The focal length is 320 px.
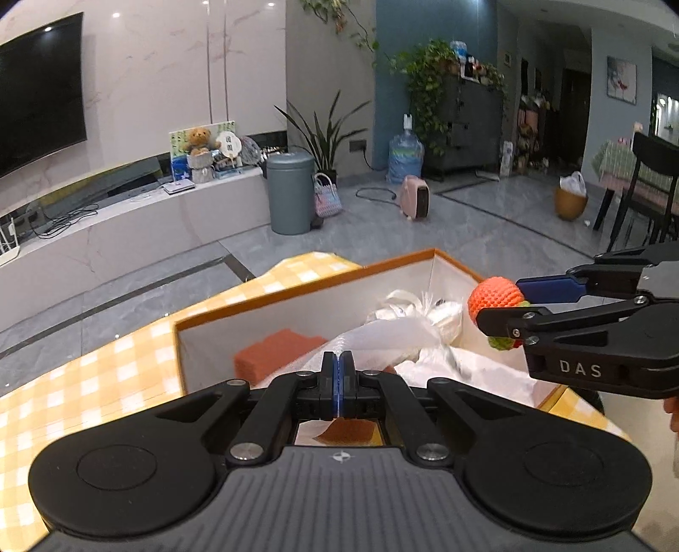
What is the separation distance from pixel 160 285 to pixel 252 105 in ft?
3.720

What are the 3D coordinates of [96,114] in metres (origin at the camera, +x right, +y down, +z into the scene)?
(-1.203, -0.832, 1.034)

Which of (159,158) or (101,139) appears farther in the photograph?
(159,158)

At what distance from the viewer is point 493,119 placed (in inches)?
102.90

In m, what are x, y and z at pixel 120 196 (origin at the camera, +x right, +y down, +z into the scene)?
(-1.168, -0.456, 1.336)

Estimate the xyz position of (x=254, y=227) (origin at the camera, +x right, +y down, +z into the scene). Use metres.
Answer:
(-0.477, -0.304, 1.689)

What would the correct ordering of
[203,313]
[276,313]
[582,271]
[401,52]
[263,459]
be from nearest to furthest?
[263,459] < [582,271] < [203,313] < [276,313] < [401,52]

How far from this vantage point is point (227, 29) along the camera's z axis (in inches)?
48.66

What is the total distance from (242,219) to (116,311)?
82.2 centimetres

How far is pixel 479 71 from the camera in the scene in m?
2.416

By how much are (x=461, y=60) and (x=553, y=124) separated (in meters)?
3.061

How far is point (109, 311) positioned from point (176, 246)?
19.44 inches

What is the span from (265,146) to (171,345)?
169.4 cm

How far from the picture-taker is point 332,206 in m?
1.789

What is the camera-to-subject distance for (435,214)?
188.1 centimetres

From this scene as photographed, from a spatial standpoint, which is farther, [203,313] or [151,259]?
[151,259]

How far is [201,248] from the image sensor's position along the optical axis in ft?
4.988

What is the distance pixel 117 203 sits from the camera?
1.305 metres

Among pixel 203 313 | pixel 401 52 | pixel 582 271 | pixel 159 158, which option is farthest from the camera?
pixel 401 52

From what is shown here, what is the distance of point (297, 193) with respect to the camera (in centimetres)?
151.3

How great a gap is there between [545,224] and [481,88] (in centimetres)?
149.1

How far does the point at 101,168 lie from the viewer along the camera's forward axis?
1.192m

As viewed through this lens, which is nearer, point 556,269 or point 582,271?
point 582,271
